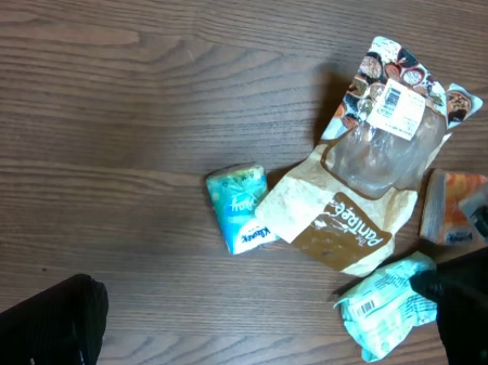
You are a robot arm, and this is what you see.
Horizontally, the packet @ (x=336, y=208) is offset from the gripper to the right.
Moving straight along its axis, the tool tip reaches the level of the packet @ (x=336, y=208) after 19 cm.
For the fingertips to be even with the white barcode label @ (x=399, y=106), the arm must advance 22 cm.
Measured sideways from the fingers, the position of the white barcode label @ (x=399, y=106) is 11 cm right.
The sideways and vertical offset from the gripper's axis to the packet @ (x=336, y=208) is 6 cm right and 9 cm down.
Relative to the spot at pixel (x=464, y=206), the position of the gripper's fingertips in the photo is lower.
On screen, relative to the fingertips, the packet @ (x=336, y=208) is higher.
